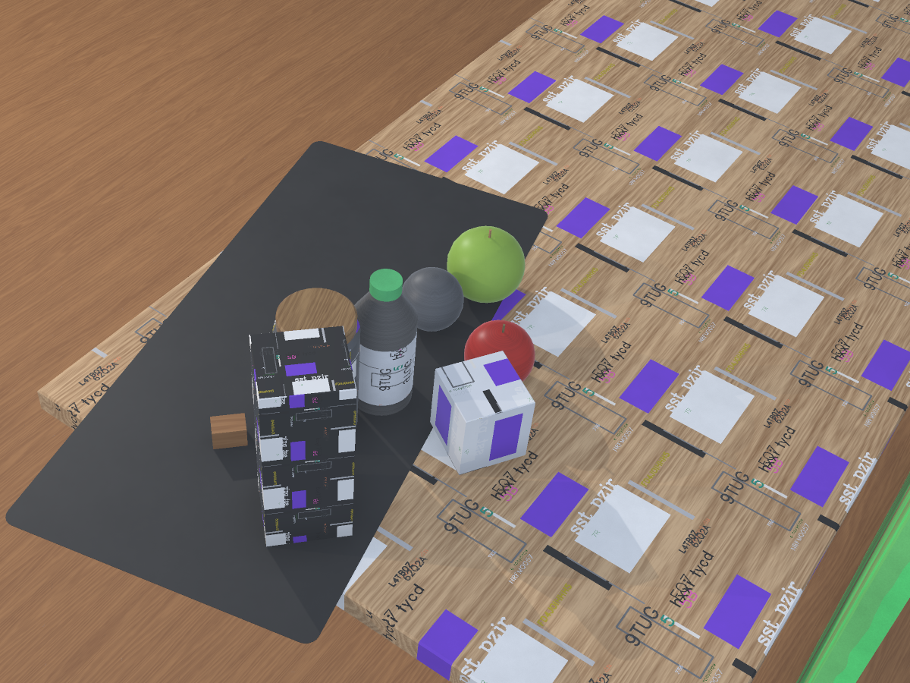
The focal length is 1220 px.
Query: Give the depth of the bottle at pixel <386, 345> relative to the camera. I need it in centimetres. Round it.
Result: I'd say 112cm.
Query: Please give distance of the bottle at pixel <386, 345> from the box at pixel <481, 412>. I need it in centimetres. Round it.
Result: ~11cm
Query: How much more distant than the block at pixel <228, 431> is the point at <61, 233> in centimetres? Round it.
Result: by 109cm
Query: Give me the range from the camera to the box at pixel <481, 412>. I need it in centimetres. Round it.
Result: 110cm.
